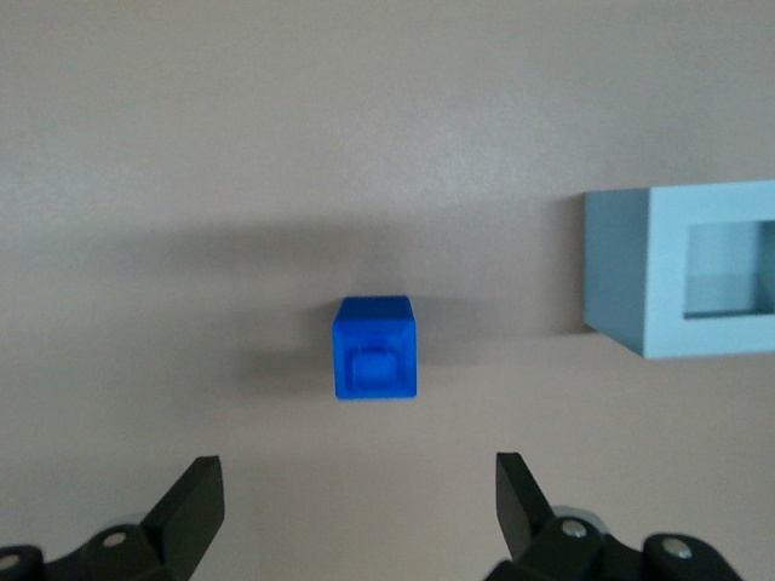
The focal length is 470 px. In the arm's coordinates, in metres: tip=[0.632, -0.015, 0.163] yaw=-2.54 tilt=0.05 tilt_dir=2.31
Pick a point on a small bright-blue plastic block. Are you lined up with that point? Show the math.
Small bright-blue plastic block: pixel (375, 329)
Going straight down, the gripper lands at: (374, 360)
Gap right in the picture: about 0.001 m
Gap up in the picture: about 0.016 m
Picture right, in the arm's axes = (cos(yaw), sin(yaw)) = (cos(-2.54), sin(-2.54)) = (-0.824, -0.566)
Picture up, in the arm's axes = (-sin(yaw), cos(yaw)) = (0.566, -0.824)
Move = gap right * picture right + gap up * picture up = 0.001 * (-0.824, -0.566) + 0.016 * (0.566, -0.824) = (0.008, -0.014) m
Goal = tip + move = (0.632, -0.015) + (0.008, -0.014) = (0.640, -0.029) m
Distance to move = sqrt(0.008^2 + (-0.014)^2) = 0.016 m
Lined up (within 0.02 m)? 0.016 < 0.02, so yes
